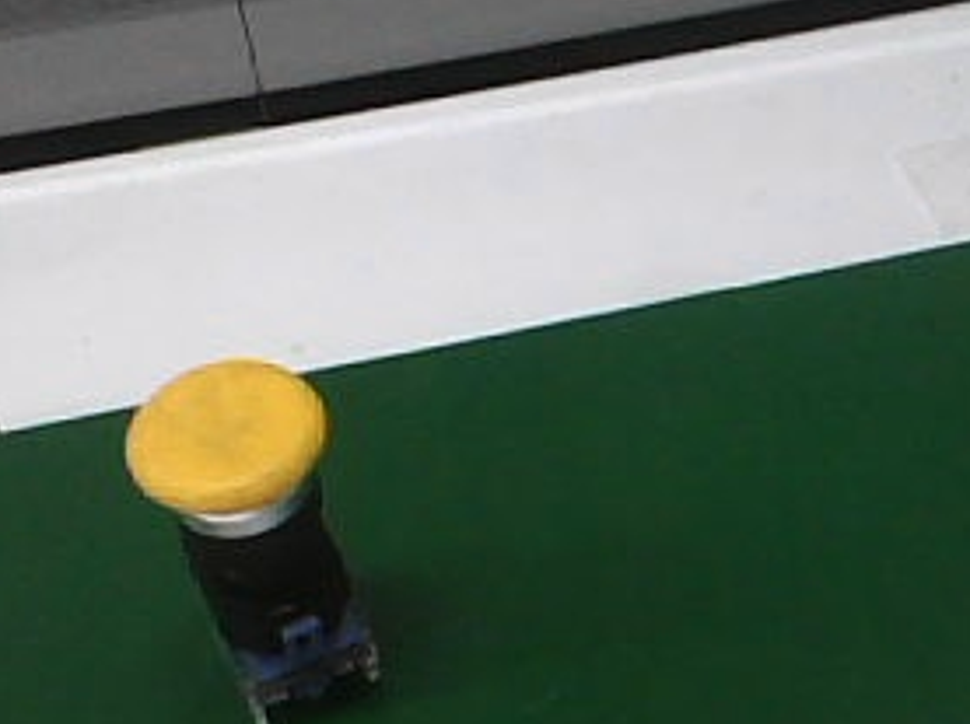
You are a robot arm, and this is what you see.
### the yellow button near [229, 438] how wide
about 3.6 cm

